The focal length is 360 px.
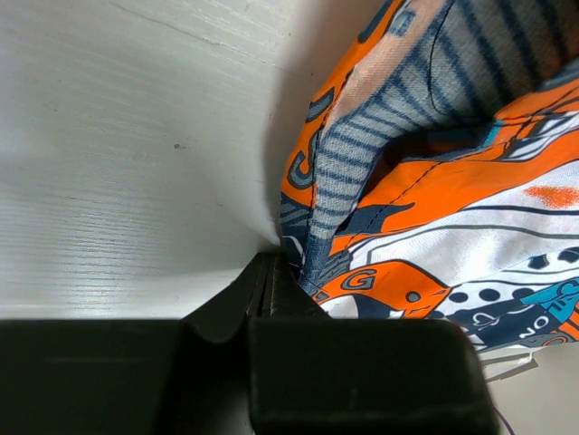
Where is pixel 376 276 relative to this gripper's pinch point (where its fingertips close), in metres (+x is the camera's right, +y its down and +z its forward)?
(0.049, 0.009, 0.014)

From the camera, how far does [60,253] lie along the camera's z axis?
11.7 cm

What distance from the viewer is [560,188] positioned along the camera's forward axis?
4.81 inches

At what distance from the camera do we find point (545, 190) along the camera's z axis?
123 millimetres

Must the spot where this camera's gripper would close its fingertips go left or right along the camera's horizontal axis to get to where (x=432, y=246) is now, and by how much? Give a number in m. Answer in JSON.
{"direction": "right", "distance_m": 0.069}

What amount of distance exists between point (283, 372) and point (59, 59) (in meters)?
0.073

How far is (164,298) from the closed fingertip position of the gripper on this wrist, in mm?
52

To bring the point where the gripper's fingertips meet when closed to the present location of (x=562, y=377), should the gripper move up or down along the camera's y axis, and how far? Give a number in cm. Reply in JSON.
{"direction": "down", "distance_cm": 29.7}

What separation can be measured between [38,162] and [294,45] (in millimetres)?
67

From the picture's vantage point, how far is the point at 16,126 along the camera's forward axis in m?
0.077

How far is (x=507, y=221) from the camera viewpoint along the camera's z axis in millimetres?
137

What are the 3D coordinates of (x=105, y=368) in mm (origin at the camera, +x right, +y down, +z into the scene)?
(-16, 13, 31)

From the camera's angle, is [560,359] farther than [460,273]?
Yes

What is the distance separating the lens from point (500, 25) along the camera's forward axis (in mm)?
63

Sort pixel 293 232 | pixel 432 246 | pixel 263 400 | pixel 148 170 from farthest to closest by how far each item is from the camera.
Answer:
pixel 432 246
pixel 293 232
pixel 148 170
pixel 263 400

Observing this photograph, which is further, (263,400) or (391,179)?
(391,179)

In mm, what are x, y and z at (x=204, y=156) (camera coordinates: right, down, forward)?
(-21, -18, 97)

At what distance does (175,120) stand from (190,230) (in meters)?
0.046

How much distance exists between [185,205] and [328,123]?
5.4cm

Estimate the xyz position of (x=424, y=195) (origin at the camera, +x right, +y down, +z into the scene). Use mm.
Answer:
(45, -8, 113)

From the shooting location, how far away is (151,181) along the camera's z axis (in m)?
0.100

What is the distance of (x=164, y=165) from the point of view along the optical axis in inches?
3.79

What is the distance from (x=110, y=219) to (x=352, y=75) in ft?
0.272

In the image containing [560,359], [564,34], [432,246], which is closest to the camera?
[564,34]

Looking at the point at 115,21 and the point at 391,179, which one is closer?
the point at 115,21

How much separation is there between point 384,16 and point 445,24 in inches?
0.44

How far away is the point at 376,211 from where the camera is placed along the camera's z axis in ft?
0.384
